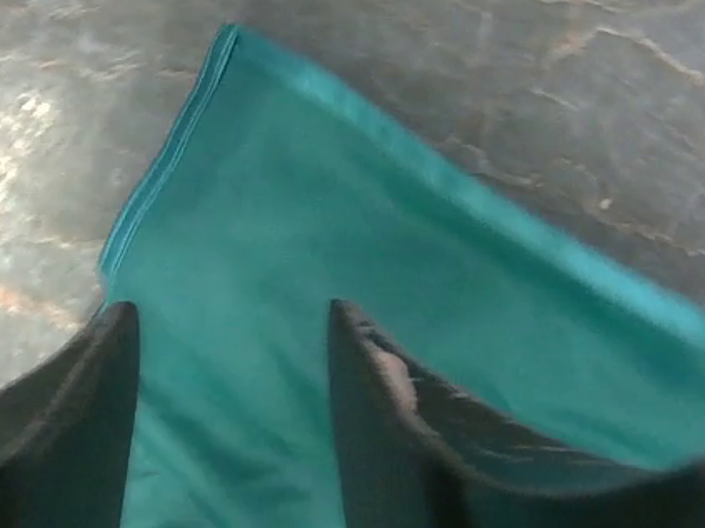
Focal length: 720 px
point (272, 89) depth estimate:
28 centimetres
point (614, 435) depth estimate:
37 centimetres
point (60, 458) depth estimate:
9 centimetres
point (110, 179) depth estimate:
28 centimetres
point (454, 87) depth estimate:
31 centimetres
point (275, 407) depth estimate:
32 centimetres
